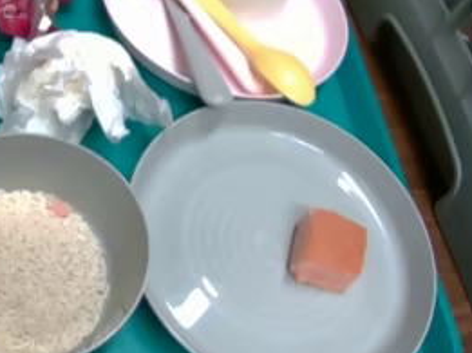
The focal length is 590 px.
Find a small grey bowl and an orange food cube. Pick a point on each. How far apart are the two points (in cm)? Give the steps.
Small grey bowl: at (35, 163), depth: about 31.2 cm
Orange food cube: at (328, 245), depth: about 33.1 cm
Difference in the image plane: about 16.7 cm
Depth difference = 33.1 - 31.2 = 1.9 cm
Total distance = sqrt(difference in the image plane^2 + depth difference^2) = sqrt(16.7^2 + 1.9^2) = 16.8 cm
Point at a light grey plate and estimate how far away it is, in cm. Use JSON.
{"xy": [248, 163], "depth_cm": 37.2}
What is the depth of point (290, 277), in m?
0.339
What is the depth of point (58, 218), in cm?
31.9
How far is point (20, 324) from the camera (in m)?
0.288
